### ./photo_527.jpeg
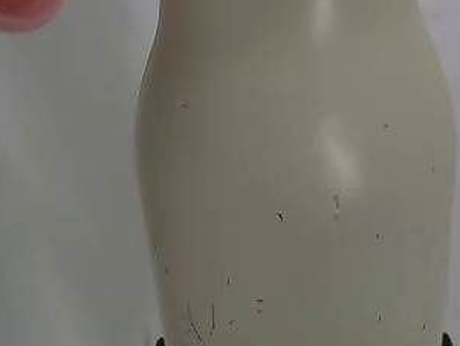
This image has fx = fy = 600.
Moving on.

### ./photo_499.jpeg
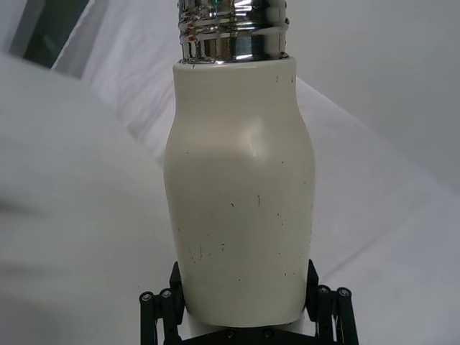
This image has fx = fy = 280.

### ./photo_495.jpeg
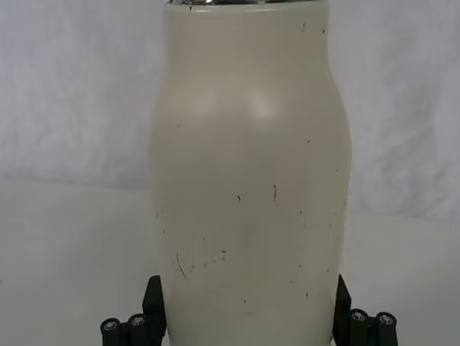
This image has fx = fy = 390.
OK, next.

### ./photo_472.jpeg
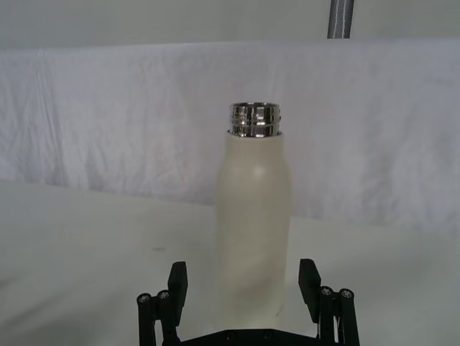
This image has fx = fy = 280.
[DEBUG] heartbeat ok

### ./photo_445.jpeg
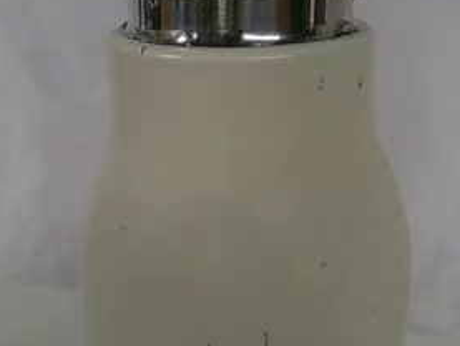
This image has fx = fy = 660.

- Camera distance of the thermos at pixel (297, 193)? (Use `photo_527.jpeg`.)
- 10.8 cm
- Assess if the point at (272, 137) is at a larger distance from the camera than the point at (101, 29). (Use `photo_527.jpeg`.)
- no
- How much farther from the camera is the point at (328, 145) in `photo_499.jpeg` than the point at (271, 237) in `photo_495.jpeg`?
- 37.2 cm
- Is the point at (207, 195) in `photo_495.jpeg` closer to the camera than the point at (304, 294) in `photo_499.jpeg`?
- yes
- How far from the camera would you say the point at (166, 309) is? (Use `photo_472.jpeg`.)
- 14.4 cm
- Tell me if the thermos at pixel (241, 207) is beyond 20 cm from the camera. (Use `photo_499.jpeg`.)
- no
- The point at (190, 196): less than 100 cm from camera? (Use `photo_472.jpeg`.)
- yes
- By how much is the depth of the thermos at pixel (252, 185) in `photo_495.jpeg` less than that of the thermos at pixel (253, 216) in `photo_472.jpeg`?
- 10.6 cm
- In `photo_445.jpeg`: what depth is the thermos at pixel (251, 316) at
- 11.2 cm
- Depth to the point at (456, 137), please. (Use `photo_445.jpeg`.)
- 41.2 cm
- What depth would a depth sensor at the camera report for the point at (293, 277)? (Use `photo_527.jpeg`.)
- 11.5 cm
